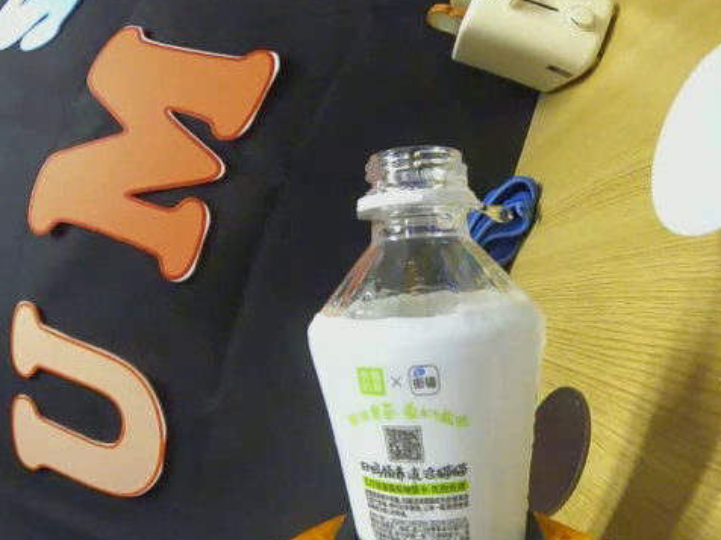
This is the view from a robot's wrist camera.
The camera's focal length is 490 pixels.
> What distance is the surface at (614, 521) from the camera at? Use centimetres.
about 14.6 cm
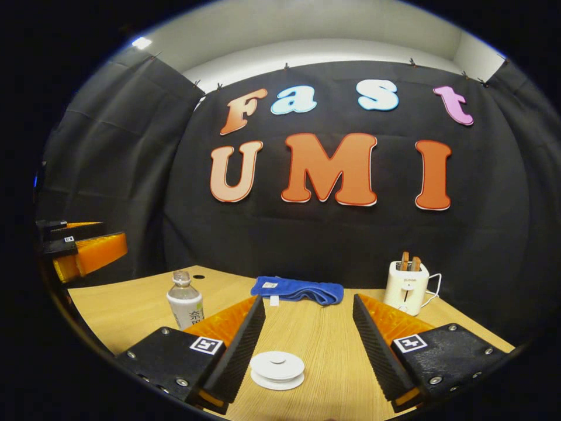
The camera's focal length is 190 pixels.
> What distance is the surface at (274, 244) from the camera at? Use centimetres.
about 72.4 cm
